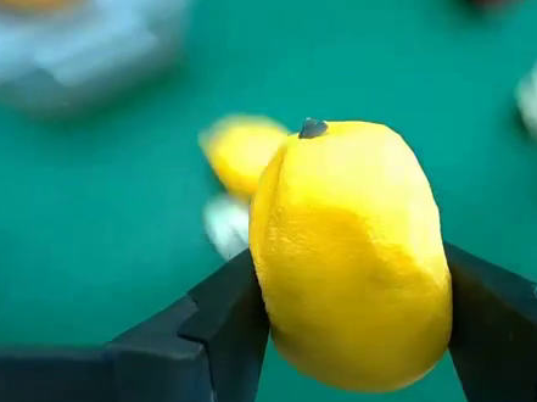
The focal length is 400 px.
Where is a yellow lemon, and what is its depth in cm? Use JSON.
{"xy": [346, 239], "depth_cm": 7.6}
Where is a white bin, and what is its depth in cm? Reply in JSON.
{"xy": [54, 61], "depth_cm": 19.7}
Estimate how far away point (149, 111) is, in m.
0.274
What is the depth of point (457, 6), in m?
0.346
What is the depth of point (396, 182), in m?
0.080
